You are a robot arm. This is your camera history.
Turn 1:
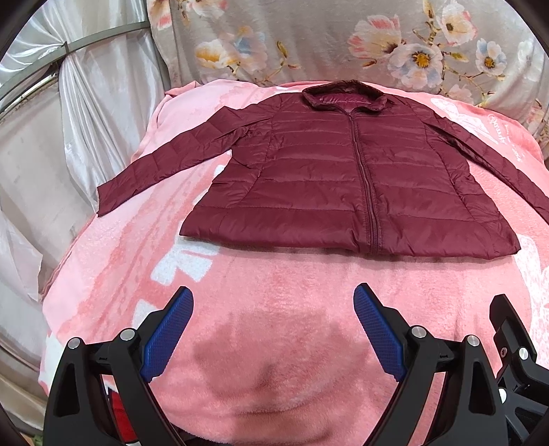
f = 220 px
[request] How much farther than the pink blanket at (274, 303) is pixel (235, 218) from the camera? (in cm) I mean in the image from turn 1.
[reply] 5.0
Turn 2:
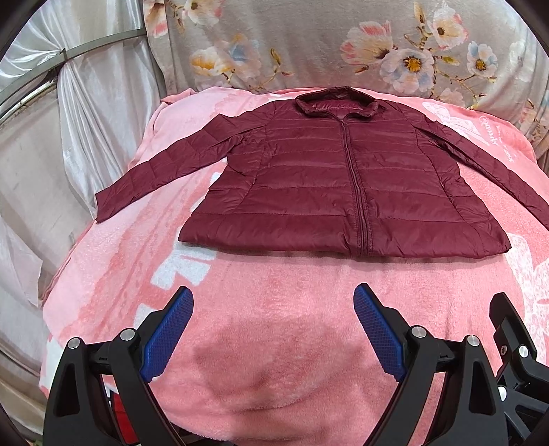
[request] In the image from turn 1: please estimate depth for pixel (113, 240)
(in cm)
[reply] 33.9
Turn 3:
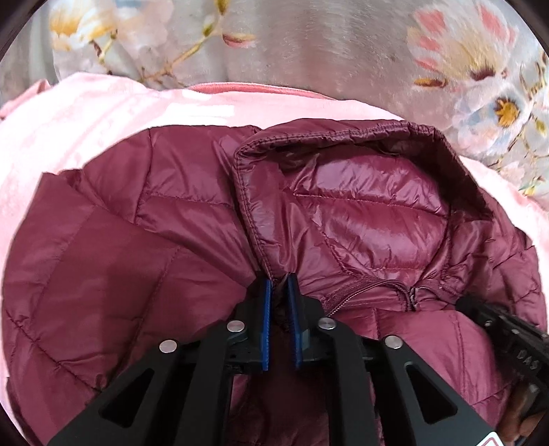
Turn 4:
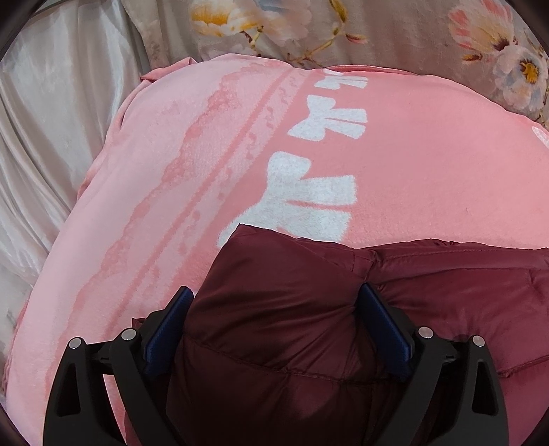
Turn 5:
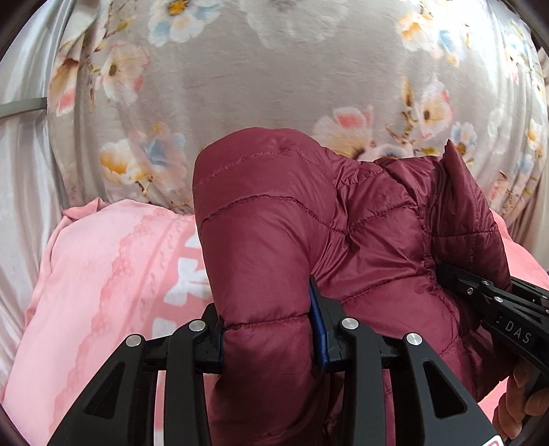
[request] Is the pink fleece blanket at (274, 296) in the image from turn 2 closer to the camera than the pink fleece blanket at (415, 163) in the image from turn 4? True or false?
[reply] False.
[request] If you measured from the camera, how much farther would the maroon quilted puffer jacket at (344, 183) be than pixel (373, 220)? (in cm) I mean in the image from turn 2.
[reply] 6.4
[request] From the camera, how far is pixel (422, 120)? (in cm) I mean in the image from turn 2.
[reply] 44.4
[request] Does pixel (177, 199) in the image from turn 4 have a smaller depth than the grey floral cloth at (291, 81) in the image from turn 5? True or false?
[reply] True.
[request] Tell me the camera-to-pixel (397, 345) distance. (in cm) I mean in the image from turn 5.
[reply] 6.6
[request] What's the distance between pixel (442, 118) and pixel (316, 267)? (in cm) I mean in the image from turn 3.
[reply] 33.5
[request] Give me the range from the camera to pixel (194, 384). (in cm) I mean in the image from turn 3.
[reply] 4.6
